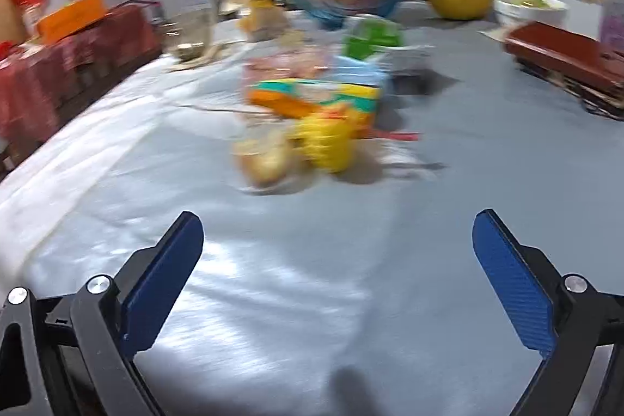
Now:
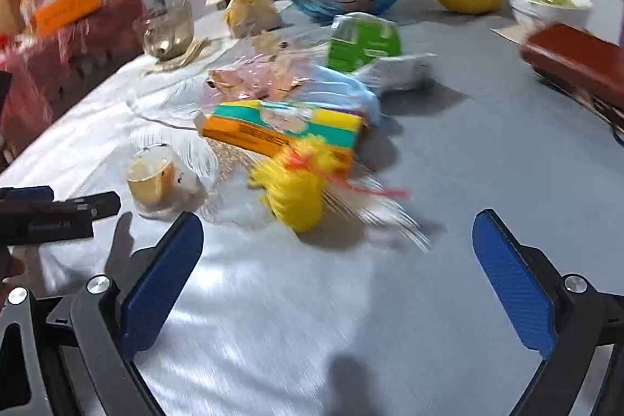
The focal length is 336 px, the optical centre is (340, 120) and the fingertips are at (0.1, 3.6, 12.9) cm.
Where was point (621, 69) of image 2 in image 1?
[589, 54]
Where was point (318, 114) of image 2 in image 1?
[343, 87]
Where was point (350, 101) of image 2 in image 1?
[369, 79]
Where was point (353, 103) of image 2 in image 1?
[371, 80]
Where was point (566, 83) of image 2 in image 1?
[542, 69]
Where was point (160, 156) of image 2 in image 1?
[198, 132]
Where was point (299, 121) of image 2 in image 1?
[328, 93]
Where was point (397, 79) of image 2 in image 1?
[404, 66]
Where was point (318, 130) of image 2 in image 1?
[344, 98]
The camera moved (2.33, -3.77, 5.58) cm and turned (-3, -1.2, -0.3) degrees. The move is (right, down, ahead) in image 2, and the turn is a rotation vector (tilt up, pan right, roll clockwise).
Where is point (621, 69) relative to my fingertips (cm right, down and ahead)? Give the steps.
In image 1: (589, 54)
Lens distortion: too large to triangulate
Estimated depth ≈ 20.6 cm
Right of the camera ≈ 23.6 cm
Down from the camera ≈ -4.3 cm
Offset = (right, down, depth) − fingertips = (23.6, -4.3, 20.6) − (0.1, 3.6, 12.9) = (23.5, -7.9, 7.7) cm
Between the fingers? no
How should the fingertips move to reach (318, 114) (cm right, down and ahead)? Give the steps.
In image 1: (343, 87)
Lens distortion: small
With the camera's turn undone = (343, 87) rotated by (3, 1.2, 0.3) degrees = (350, 69)
Shift in y = 69 − 114 = -45 px
Pixels from centre = 69 − 120 = -51 px
Depth = (focal length × move down − pixels from centre × move ahead) ÷ shift = (336 × (-3.77) − (-51) × 5.58) ÷ (-45) = (-1266.72 − (-284.58)) ÷ (-45) = -982.14 ÷ (-45) = 21.8 cm
Right of the camera = (x − centre x) × depth ÷ focal length = (318 − 340) × 21.8 ÷ 336 = -1.4 cm
Down from the camera = (y − centre y) × depth ÷ focal length = (114 − 120) × 21.8 ÷ 336 = -0.4 cm
Offset = (right, down, depth) − fingertips = (-1.4, -0.4, 21.8) − (0.1, 3.6, 12.9) = (-1.5, -4.0, 8.9) cm
Between the fingers? no
